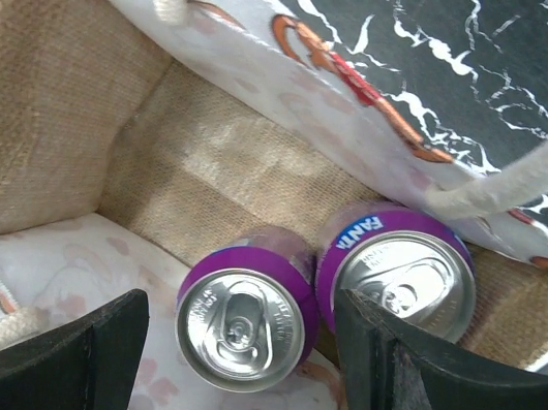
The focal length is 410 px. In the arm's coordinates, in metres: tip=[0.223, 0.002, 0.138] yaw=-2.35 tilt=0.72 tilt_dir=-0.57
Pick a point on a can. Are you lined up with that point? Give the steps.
Can: pixel (240, 341)
Spot straight below the gripper: (246, 289)
Gap right in the image ≈ -0.002 m
Gap up in the image ≈ -0.020 m
Image right, in the arm's axes = (cos(yaw), sin(yaw)) = (cos(-2.35), sin(-2.35)) = (-0.703, -0.711)
Image up, in the arm's axes = (-sin(yaw), cos(yaw)) = (0.711, -0.703)
Move = gap right · image right + gap up · image up = -0.002 · (-0.703, -0.711) + (-0.020) · (0.711, -0.703) = (-0.013, 0.015) m
Target = tip + move = (0.223, 0.002) + (-0.013, 0.015) = (0.210, 0.017) m
Distance to move = √((-0.013)² + 0.015²) = 0.01985 m
Lined up (within 0.02 m)? 0.01985 < 0.02, so yes
